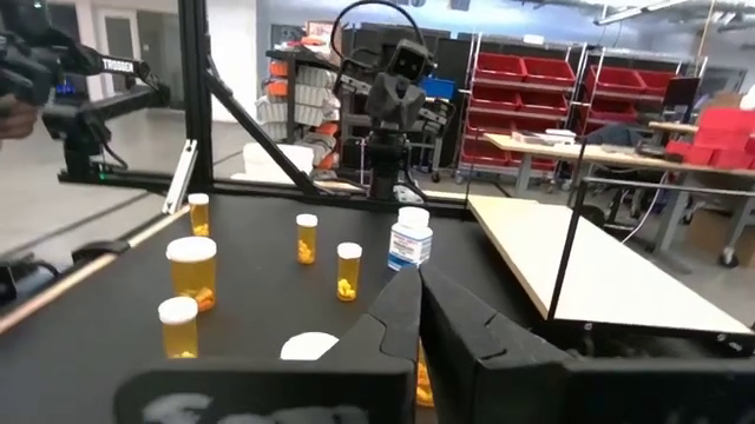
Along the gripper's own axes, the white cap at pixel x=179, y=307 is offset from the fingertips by 6.6 inches to the left, 4.7 inches down and 6.2 inches forward.
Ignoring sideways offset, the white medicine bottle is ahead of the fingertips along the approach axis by 14.0 inches.
